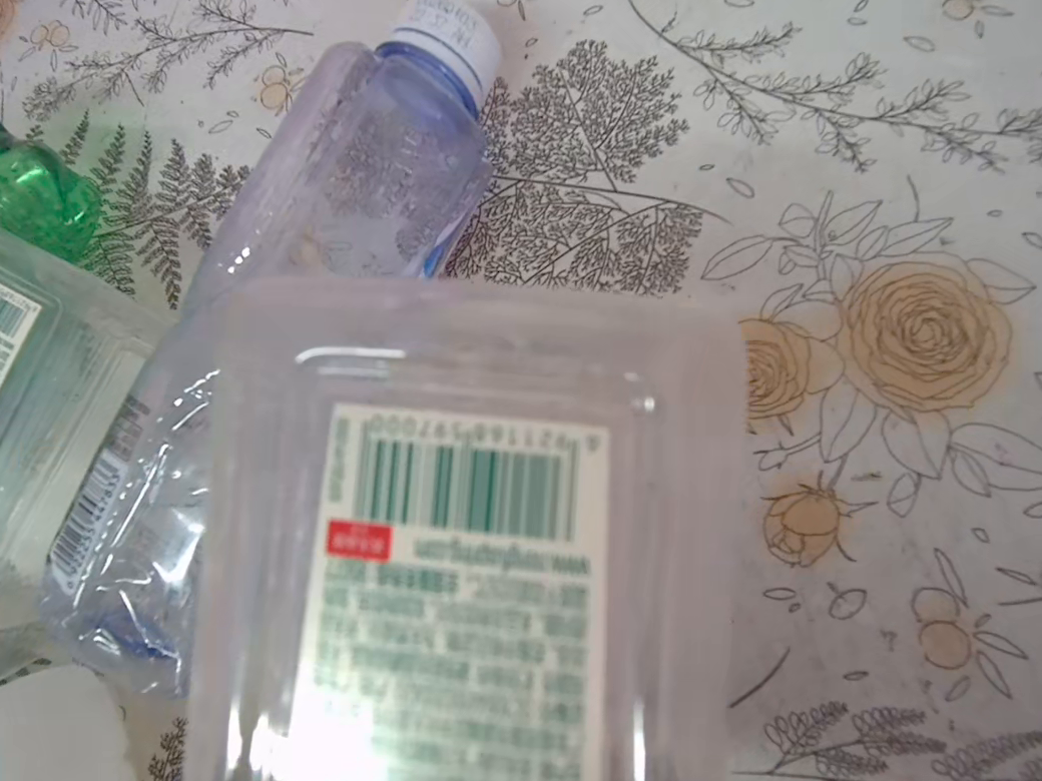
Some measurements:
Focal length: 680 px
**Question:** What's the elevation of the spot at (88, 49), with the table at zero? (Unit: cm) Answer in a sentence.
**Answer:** Its height is 0.0 centimeters.

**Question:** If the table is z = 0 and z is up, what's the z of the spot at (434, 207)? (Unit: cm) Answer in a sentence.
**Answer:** It's 2.8 centimeters up.

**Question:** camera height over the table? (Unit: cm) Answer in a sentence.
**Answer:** The camera is at 18.9 centimeters.

